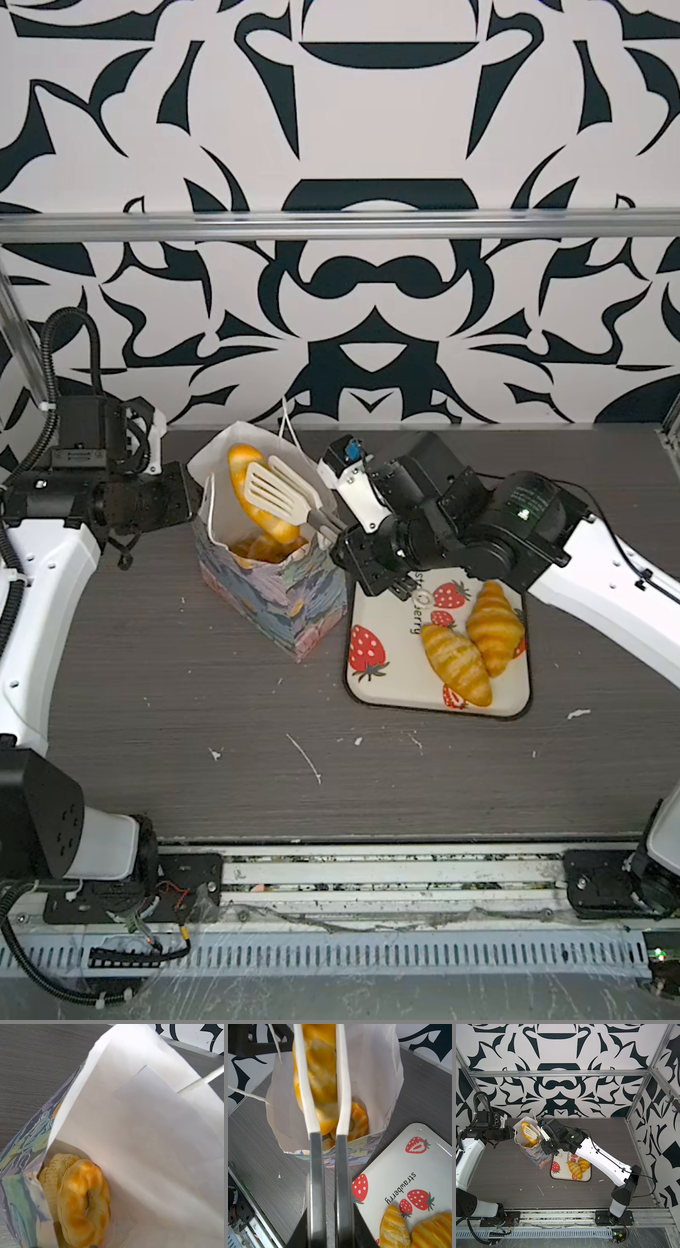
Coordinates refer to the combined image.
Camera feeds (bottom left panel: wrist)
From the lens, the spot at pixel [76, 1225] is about 9 in away.
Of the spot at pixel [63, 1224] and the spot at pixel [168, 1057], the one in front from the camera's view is the spot at pixel [168, 1057].
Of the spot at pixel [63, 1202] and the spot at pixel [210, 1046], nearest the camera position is the spot at pixel [63, 1202].
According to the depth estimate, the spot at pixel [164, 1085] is 6 in from the camera.
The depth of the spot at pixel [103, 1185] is 10 in.
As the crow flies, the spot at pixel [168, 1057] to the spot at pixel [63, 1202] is 6 in.
